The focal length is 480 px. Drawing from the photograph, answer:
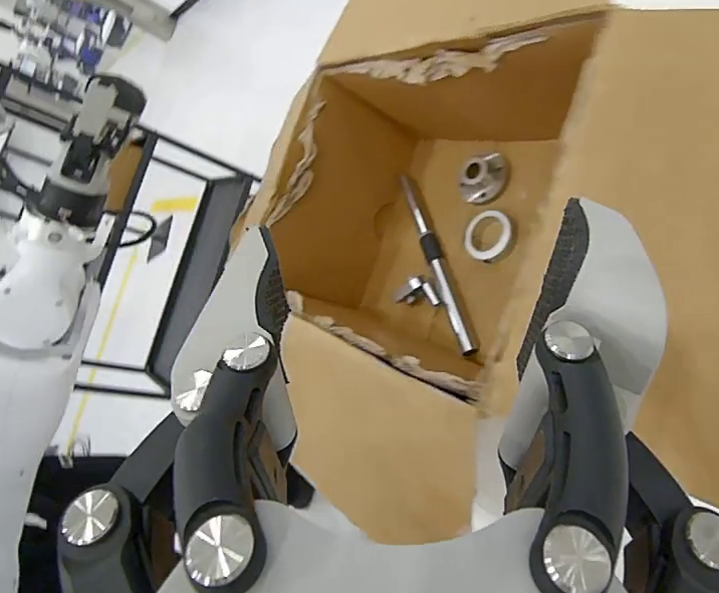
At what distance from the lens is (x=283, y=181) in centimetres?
47.8

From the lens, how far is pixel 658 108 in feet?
0.70

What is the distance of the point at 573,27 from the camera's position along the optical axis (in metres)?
0.26

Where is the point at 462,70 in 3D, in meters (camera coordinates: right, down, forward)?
(0.073, -0.174, 0.348)

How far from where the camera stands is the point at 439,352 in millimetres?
445

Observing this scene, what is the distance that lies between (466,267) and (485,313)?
0.05 metres

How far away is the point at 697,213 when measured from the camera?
0.652 feet

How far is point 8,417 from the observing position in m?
0.52

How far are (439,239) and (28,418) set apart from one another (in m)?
0.45

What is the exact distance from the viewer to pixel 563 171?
0.803ft

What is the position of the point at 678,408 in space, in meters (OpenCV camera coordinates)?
(0.135, 0.050, 0.199)

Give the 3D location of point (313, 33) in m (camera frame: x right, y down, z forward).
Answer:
(-0.272, -1.307, 2.282)

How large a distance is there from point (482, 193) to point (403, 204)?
11.6 centimetres

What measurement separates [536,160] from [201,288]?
1398 mm

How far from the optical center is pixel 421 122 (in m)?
0.51

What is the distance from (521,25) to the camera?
0.28 meters

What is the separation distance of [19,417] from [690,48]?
645 millimetres

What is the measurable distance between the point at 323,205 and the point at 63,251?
0.26 meters
